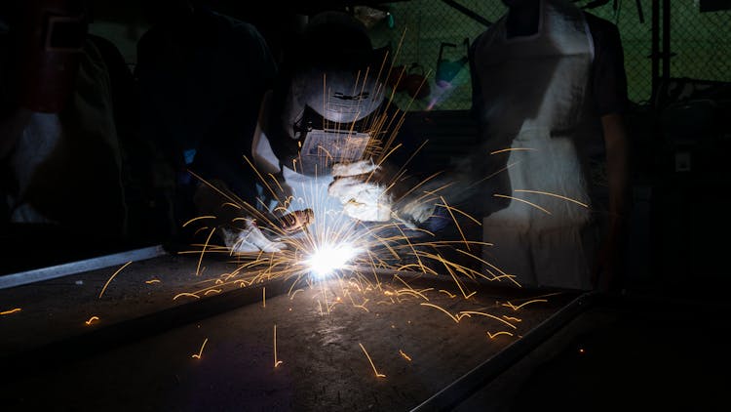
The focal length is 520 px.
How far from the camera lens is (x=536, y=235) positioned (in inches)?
99.7

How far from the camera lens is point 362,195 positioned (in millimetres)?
2500

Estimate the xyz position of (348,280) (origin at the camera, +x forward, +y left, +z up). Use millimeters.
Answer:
(1987, 65, -282)

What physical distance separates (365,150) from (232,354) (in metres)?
1.47

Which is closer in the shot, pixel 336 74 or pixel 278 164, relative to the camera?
pixel 336 74

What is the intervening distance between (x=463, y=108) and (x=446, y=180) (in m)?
5.91

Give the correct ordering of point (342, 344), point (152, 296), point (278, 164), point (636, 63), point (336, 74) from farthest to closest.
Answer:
point (636, 63) > point (278, 164) > point (336, 74) > point (152, 296) > point (342, 344)

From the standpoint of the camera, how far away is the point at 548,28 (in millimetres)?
2471

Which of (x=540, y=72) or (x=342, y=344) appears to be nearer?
(x=342, y=344)

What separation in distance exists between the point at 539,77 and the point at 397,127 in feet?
2.53

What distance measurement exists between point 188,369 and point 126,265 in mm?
1221

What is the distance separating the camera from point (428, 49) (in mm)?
9461

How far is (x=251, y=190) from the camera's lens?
2.91 meters

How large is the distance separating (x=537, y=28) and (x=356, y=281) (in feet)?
4.98

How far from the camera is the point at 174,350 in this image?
1.29 meters

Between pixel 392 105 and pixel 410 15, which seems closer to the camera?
pixel 392 105

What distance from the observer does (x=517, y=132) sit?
2559 mm

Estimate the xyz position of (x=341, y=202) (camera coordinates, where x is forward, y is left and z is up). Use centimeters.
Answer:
(284, 13, 2)

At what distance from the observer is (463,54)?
9133 millimetres

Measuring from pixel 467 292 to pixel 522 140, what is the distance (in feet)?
3.53

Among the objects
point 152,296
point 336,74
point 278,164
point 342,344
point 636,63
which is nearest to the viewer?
point 342,344

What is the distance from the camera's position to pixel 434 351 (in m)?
1.25

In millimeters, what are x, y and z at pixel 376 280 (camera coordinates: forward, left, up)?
(1960, -42, -279)
